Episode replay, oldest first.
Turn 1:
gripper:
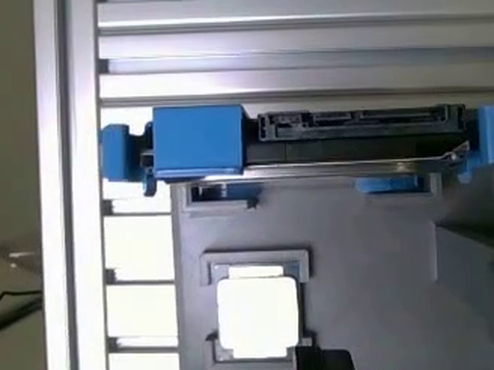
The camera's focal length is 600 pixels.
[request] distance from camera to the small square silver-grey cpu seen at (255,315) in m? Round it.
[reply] 0.31 m
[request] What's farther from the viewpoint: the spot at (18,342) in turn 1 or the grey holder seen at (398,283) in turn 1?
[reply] the spot at (18,342) in turn 1
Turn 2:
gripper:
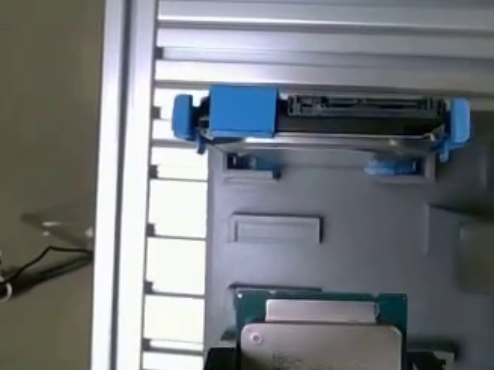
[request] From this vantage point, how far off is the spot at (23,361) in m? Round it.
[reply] 1.31 m
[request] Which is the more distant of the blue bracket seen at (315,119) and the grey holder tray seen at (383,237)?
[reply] the grey holder tray
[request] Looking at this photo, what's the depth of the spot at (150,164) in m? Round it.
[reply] 0.40 m
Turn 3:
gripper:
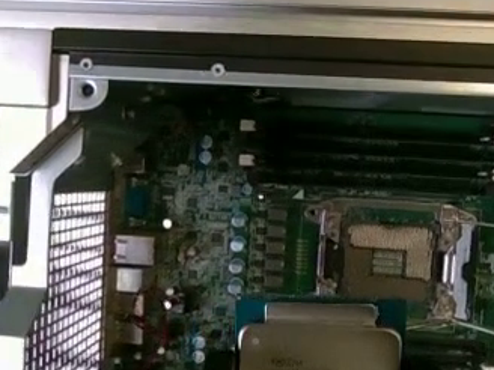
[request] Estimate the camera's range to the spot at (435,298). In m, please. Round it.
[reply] 0.35 m
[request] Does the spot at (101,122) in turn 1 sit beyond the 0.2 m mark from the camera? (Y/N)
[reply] Y
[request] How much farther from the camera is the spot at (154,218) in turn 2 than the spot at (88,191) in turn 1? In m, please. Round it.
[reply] 0.06 m
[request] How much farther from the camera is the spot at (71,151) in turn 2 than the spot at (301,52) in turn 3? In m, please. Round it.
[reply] 1.07 m
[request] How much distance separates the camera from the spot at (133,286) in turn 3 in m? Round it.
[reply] 0.35 m
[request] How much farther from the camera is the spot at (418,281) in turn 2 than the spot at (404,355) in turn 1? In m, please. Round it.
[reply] 0.06 m
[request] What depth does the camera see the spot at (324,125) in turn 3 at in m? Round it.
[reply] 0.36 m
